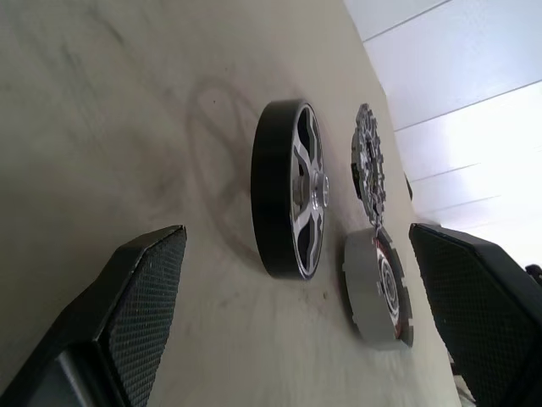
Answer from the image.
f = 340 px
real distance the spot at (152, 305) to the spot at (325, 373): 14.3 centimetres.
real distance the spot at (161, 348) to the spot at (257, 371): 6.3 centimetres.
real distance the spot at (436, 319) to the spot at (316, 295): 11.4 centimetres.
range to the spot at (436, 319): 8.8 centimetres.
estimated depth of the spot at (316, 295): 19.9 centimetres.
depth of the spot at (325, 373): 18.3 centimetres.
